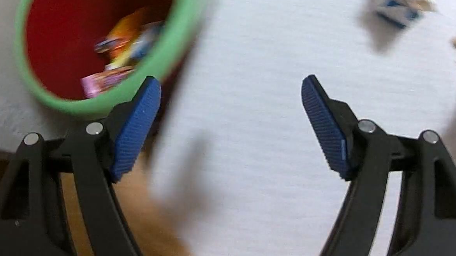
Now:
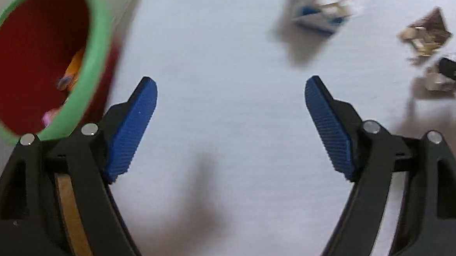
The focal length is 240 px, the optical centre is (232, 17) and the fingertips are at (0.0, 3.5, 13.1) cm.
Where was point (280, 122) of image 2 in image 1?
[360, 103]
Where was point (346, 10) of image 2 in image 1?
[425, 7]
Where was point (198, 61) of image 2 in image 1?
[290, 35]
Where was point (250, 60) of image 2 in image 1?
[338, 40]
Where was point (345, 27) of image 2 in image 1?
[415, 23]
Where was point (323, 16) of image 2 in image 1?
[404, 9]
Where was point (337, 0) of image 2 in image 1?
out of view
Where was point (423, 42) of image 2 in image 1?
out of view
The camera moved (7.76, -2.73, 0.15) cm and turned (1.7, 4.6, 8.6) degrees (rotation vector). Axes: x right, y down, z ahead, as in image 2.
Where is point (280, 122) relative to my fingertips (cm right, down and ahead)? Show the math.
Same point in image 1: (360, 103)
Lens distortion: too large to triangulate
Depth ≈ 20.5 cm
Right of the camera ≈ 4.5 cm
Down from the camera ≈ 9.8 cm
Offset = (right, down, depth) − fingertips = (4.5, 9.8, 20.5) − (0.0, 3.5, 13.1) = (4.5, 6.3, 7.4) cm
Is that point where the fingertips would close? no
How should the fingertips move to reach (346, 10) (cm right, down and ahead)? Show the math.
Same point in image 1: (425, 7)
Lens distortion: too large to triangulate
Depth ≈ 18.8 cm
Right of the camera ≈ 9.7 cm
Down from the camera ≈ -0.6 cm
Offset = (right, down, depth) − fingertips = (9.7, -0.6, 18.8) − (0.0, 3.5, 13.1) = (9.7, -4.1, 5.7) cm
Is that point where the fingertips would close? no
